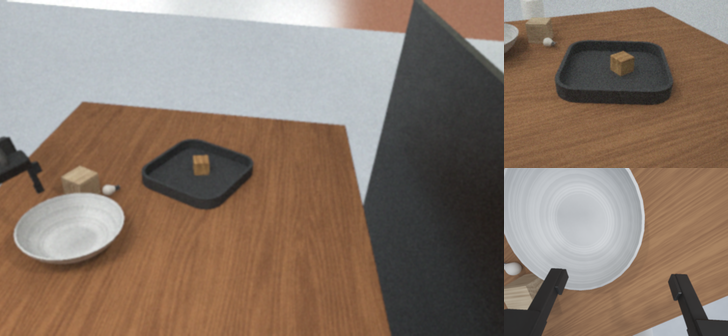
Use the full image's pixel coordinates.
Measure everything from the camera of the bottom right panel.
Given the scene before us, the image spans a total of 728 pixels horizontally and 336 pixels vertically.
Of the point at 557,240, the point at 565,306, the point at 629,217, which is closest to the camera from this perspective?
the point at 629,217

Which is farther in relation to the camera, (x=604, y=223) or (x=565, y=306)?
(x=565, y=306)

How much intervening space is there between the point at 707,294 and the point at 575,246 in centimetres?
23.6

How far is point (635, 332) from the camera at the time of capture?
0.265 meters

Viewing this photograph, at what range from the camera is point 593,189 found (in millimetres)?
191

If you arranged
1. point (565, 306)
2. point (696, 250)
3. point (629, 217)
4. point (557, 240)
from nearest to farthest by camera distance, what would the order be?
1. point (629, 217)
2. point (696, 250)
3. point (557, 240)
4. point (565, 306)

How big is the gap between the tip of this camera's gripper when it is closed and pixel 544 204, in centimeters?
17.7

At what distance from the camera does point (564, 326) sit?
0.944ft

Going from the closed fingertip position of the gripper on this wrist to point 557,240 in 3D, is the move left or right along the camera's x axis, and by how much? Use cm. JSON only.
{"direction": "left", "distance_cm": 10.1}

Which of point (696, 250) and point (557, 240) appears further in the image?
point (557, 240)

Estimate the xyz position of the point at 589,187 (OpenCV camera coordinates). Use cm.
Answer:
(-3.9, -9.4, 19.1)

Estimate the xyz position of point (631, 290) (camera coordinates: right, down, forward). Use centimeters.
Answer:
(2.9, 7.0, 23.7)

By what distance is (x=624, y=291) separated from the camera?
0.787 feet

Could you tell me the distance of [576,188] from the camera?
0.194 metres

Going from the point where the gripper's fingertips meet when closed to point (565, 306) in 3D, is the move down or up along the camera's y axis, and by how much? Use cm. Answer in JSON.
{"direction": "down", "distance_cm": 9.3}

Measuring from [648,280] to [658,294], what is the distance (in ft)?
0.110

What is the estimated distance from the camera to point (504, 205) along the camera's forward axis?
6.95 inches

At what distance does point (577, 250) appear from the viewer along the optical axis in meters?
0.224

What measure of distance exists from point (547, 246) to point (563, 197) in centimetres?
8.3

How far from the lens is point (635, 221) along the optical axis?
16.7 centimetres

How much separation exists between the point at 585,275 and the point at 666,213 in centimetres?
15.7

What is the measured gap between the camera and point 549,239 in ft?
0.720

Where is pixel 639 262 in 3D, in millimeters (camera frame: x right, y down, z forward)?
(39, 17, 219)

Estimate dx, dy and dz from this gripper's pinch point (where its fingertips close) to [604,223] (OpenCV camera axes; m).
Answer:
(-0.019, -0.063, 0.099)

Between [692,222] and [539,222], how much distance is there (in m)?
0.236

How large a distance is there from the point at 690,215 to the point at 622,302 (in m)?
0.184
